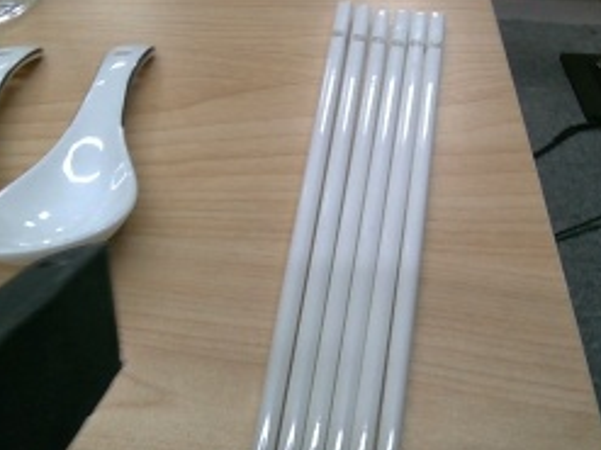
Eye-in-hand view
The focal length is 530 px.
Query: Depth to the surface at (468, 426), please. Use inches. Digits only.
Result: 4.6
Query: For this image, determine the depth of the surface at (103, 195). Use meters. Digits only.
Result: 0.154
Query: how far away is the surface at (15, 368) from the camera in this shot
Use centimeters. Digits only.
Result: 6.4
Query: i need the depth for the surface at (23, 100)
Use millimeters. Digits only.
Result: 210
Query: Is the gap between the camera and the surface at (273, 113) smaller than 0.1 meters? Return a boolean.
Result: false
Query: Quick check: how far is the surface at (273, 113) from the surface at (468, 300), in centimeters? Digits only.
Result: 10.3
